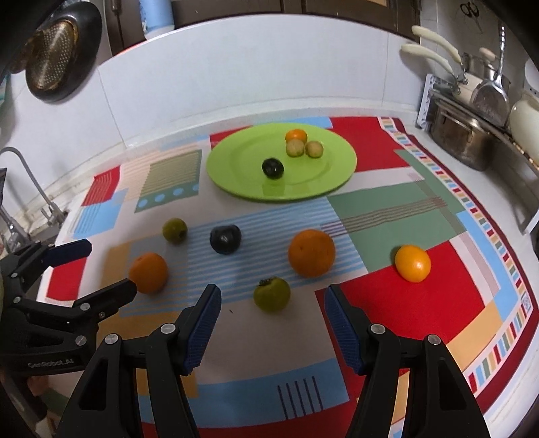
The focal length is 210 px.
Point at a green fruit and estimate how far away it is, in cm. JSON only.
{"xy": [174, 230], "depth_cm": 19.9}
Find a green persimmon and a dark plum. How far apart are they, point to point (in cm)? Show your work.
Green persimmon: pixel (272, 294), depth ≈ 14.7 cm
Dark plum: pixel (225, 238), depth ≈ 18.5 cm
Difference across the image ≈ 5.8 cm
Depth difference = 18.5 - 14.7 = 3.8 cm
Straight-line distance = √(difference across the image² + depth difference²) = √(5.8² + 3.8²) = 6.9 cm
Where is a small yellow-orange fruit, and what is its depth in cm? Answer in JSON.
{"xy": [413, 263], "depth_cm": 15.0}
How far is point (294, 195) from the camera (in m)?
0.220
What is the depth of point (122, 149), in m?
0.325
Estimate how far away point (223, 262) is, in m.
0.194
